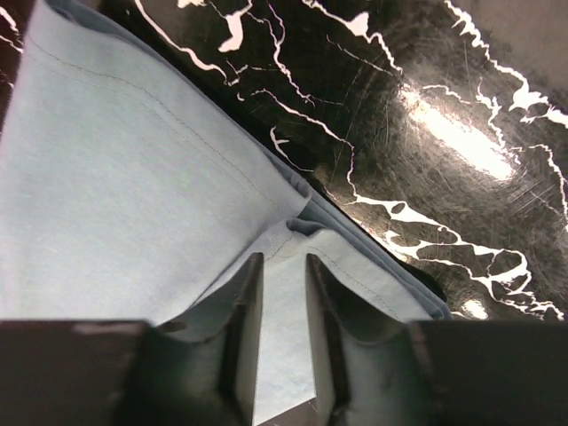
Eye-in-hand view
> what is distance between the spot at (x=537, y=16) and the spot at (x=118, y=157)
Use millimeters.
Roughly 186 mm
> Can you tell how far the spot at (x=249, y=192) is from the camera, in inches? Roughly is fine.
Roughly 7 in
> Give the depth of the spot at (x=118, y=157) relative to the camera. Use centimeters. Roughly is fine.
Roughly 17 cm
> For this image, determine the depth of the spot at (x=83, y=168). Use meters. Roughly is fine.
Roughly 0.18 m
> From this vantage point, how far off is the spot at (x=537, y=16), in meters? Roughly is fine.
Roughly 0.12 m
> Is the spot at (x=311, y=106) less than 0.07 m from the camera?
No
